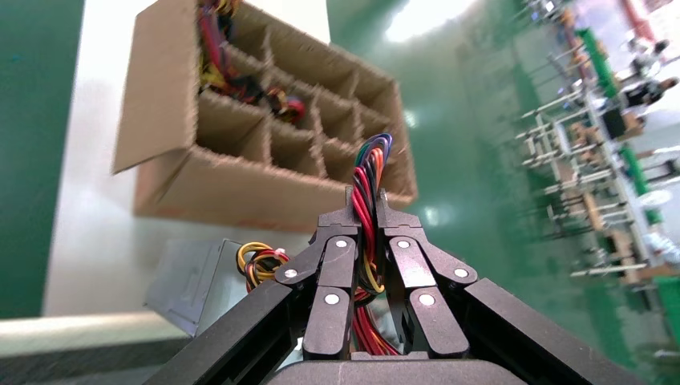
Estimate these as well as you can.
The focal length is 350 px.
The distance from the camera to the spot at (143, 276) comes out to 0.54 meters.
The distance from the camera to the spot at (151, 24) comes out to 0.47 meters.
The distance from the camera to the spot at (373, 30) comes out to 2.64 meters.
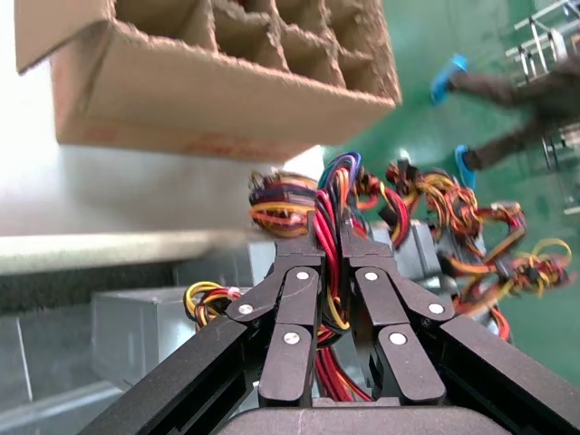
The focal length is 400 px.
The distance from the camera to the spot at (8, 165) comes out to 0.49 meters.
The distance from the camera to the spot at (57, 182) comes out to 0.52 meters.
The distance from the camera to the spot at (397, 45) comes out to 2.68 meters.
